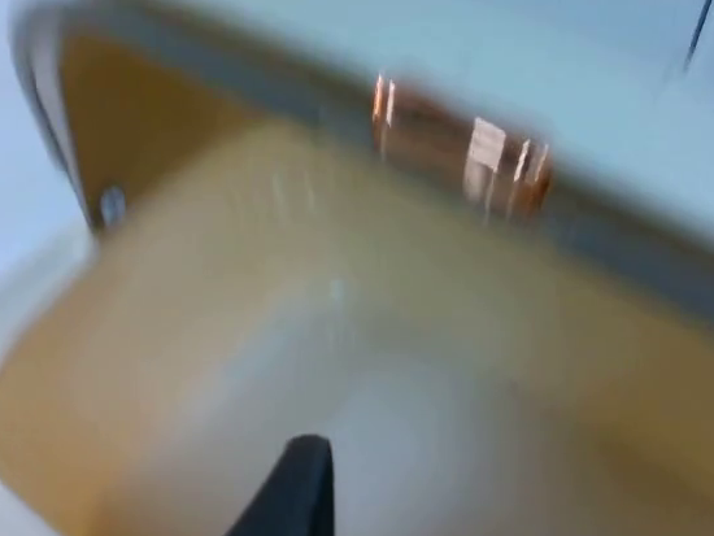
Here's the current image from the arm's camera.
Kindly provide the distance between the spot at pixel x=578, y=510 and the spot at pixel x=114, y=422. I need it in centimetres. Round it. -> ~23 centimetres.
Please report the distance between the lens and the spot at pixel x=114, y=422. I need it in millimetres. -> ~389 millimetres.
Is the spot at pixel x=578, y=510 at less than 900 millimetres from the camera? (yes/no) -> Yes.
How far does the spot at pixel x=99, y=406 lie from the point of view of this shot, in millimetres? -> ~374 millimetres.
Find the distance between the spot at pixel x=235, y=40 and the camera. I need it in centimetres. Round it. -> ~22 centimetres.
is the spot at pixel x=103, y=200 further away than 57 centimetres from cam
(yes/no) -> No.
